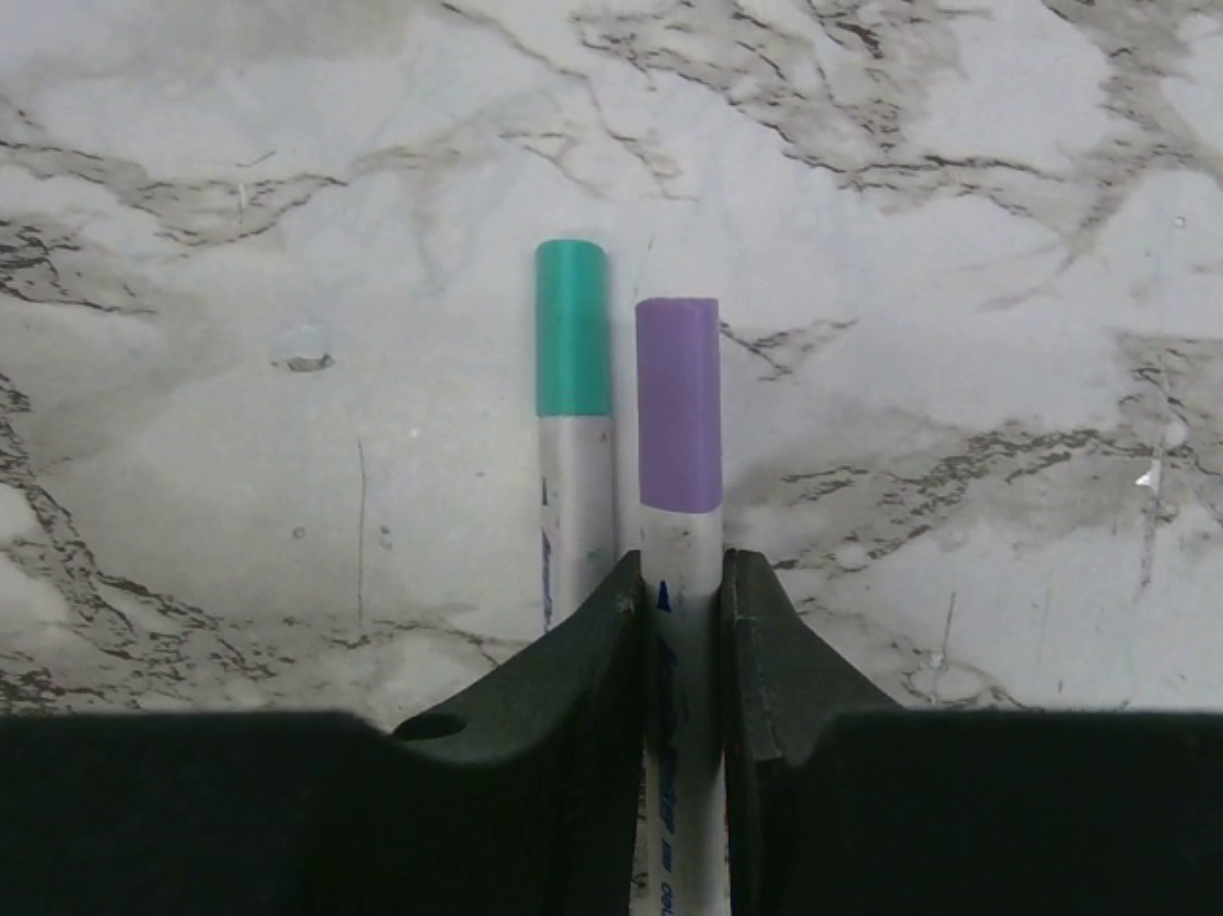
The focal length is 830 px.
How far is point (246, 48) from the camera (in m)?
0.148
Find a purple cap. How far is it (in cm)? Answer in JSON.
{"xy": [679, 374], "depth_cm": 12.8}
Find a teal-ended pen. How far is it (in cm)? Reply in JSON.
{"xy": [572, 265], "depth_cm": 14.5}
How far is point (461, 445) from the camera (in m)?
0.151
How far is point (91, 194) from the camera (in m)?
0.147
